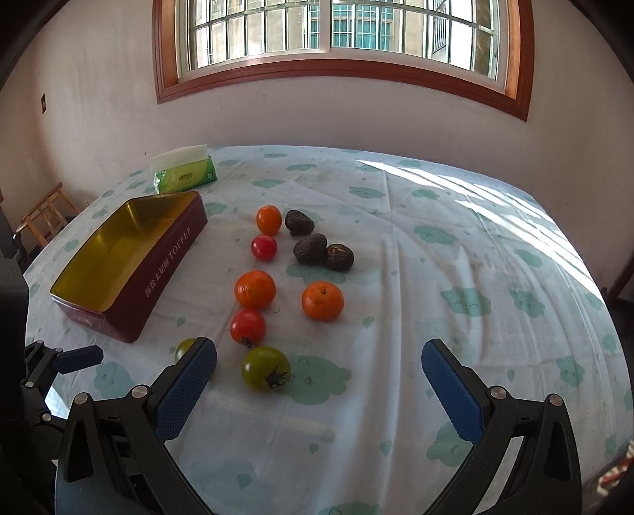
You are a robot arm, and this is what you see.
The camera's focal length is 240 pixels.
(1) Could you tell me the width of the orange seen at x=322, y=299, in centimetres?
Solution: about 3.8 cm
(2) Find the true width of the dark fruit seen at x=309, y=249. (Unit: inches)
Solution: about 1.5 in
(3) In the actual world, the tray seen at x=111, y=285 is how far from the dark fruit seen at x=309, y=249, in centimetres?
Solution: about 28.6 cm
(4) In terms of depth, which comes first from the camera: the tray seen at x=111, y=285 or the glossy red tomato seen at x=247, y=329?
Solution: the glossy red tomato
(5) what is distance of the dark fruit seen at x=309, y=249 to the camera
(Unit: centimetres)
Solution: about 26.4 cm
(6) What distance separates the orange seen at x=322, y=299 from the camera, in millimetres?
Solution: about 211 mm
